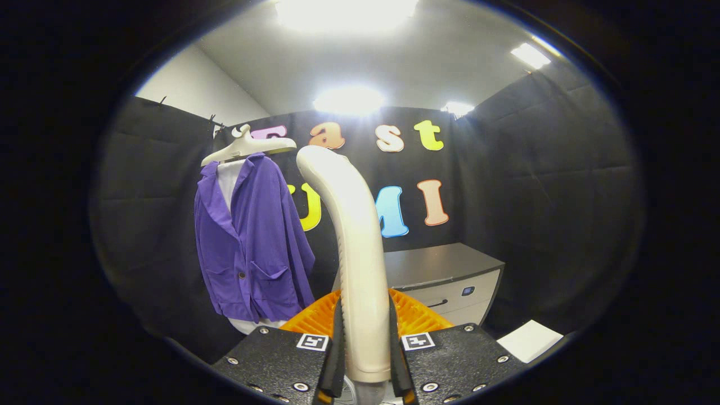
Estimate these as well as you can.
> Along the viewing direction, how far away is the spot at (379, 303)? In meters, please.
0.099m.
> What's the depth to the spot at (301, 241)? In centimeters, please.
49.2cm.
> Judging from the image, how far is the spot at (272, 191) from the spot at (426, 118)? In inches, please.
46.7in.
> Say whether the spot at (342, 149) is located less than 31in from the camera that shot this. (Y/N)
N.
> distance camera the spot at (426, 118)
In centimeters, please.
112.1cm.
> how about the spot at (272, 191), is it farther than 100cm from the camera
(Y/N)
N.
